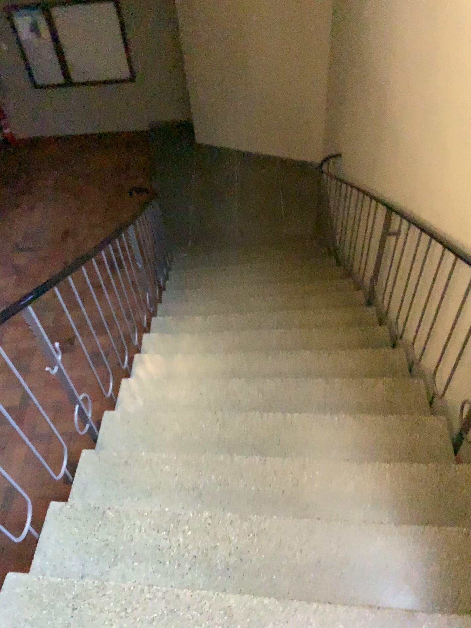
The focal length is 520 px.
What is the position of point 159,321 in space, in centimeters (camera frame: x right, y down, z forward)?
(-54, 10, 379)

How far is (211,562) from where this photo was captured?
172cm

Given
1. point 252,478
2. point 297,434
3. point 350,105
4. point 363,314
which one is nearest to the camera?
point 252,478

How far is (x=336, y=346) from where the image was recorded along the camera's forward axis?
3.17m

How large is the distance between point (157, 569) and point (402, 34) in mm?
3007

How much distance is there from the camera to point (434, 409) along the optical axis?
8.17ft

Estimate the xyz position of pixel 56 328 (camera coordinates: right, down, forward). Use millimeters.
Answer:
(-712, 85, 2088)

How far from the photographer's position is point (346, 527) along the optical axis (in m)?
1.80

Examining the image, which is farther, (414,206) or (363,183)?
(363,183)

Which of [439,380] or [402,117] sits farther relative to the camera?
[402,117]

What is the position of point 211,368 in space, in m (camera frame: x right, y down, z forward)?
(-0.14, 0.35, 3.04)

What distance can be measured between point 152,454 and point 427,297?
5.35ft

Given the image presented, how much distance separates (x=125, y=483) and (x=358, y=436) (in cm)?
102

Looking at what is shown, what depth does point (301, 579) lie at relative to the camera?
1.66 meters

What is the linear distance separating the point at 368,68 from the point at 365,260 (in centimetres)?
144

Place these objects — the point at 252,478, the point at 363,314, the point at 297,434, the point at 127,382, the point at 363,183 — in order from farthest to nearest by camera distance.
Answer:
the point at 363,183 → the point at 363,314 → the point at 127,382 → the point at 297,434 → the point at 252,478

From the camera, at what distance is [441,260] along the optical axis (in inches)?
100

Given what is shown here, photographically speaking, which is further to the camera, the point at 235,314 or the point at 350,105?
the point at 350,105

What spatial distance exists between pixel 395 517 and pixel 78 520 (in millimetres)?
1133

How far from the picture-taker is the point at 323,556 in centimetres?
172

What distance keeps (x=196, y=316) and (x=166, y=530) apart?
6.92ft

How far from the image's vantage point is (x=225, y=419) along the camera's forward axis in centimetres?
251

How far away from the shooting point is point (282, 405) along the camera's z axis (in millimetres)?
2598
